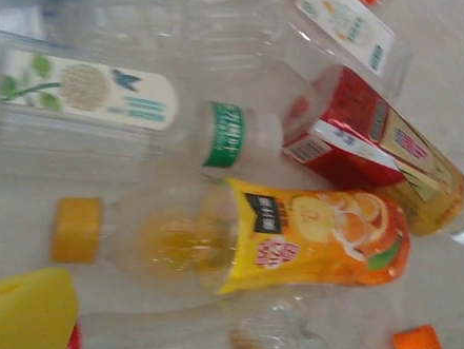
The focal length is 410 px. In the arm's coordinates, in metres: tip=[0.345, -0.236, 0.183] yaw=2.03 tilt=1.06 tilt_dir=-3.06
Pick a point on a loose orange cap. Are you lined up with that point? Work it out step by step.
Loose orange cap: at (416, 343)
Spot straight below the gripper: (107, 325)
Offset right in the picture ≈ 0.214 m
Offset up in the picture ≈ -0.007 m
Picture right, in the arm's axes = (cos(yaw), sin(yaw)) = (cos(2.03), sin(2.03)) = (-0.443, 0.896)
Picture up, in the arm's axes = (-sin(yaw), cos(yaw)) = (-0.896, -0.443)
Move = offset right × picture right + offset up × picture up = 0.214 × (-0.443, 0.896) + (-0.007) × (-0.896, -0.443) = (-0.089, 0.195) m
New position = tip + move = (0.345, -0.236) + (-0.089, 0.195) = (0.256, -0.041) m
Length of the move = √((-0.089)² + 0.195²) = 0.214 m
Lined up (within 0.02 m)? 0.214 ≥ 0.02, so no
